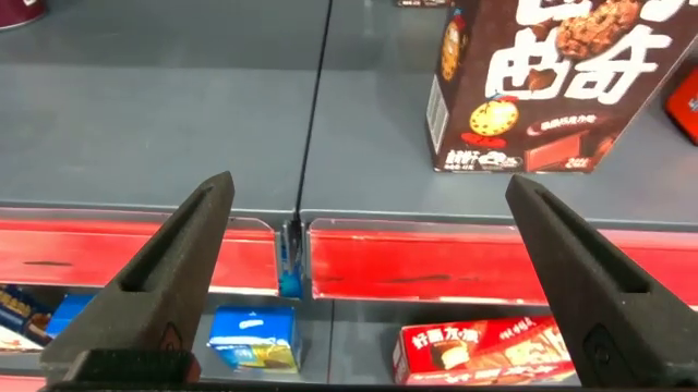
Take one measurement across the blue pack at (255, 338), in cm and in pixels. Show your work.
Physical span ≈ 9.6 cm
Edges: (210, 337), (291, 339)
Apparent span = √((291 - 210)² + (339 - 337)²) = 81 px
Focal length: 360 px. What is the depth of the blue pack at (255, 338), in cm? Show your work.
Depth = focal length × physical span / apparent span = 360 × 9.6 / 81 = 42.7 cm
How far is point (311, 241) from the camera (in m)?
0.173
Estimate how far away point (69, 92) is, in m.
0.248
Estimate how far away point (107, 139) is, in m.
0.218
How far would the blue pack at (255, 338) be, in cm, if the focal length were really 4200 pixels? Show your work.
Depth = focal length × physical span / apparent span = 4200 × 9.6 / 81 = 497.8 cm
